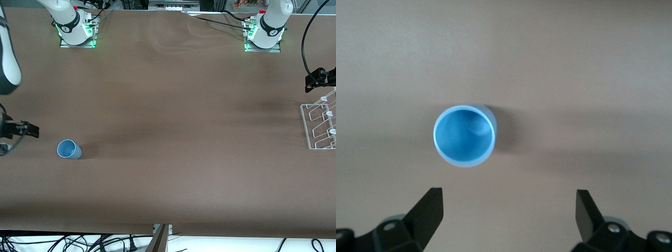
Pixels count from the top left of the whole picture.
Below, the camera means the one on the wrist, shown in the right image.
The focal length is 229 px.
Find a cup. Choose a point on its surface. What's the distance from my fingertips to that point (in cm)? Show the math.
Where the fingertips would meet: pixel (511, 194), depth: about 16.4 cm
Cup: pixel (464, 136), depth: about 37.4 cm
Forward = object depth - fingertip depth = 37.4 - 16.4 = 21.0 cm
Right of the fingertips: about -9.1 cm
Down from the fingertips: about -1.9 cm
Total distance = sqrt(forward^2 + right^2 + down^2) = sqrt(21.0^2 + (-9.1)^2 + (-1.9)^2) = 23.0 cm
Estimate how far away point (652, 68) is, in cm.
38.5
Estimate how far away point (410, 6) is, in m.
0.37
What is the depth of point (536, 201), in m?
0.42
